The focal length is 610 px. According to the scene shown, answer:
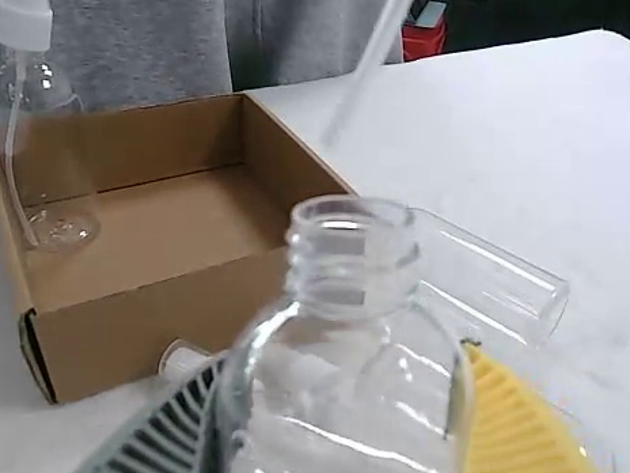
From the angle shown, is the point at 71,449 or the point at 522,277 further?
the point at 522,277

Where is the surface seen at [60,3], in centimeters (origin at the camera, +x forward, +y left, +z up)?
(43.9, 18.1, 16.5)

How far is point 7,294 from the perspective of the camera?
35.1 centimetres

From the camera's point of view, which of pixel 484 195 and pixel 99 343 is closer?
pixel 99 343

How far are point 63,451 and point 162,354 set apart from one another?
0.059 meters

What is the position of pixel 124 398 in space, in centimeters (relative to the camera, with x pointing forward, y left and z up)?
(29.0, 9.0, -7.6)

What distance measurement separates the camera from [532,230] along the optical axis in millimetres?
423

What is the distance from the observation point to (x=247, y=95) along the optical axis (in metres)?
0.433

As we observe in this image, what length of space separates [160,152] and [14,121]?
0.112 meters

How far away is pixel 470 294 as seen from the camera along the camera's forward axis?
37.2 centimetres

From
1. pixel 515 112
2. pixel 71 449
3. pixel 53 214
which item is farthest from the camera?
pixel 515 112

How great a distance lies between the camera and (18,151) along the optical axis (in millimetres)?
340

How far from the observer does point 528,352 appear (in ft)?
1.099

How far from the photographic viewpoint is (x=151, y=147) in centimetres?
42.1

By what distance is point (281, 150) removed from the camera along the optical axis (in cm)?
40.8

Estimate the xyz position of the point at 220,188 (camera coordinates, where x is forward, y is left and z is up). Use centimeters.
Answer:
(44.2, 6.8, 3.5)

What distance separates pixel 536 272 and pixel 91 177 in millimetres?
299

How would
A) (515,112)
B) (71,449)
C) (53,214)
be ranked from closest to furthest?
(71,449), (53,214), (515,112)

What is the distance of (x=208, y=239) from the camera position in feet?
1.292

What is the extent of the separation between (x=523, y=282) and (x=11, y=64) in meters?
0.314

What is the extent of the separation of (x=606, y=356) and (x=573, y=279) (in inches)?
2.51

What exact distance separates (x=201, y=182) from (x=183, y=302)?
17.5cm

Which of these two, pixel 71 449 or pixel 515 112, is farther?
pixel 515 112
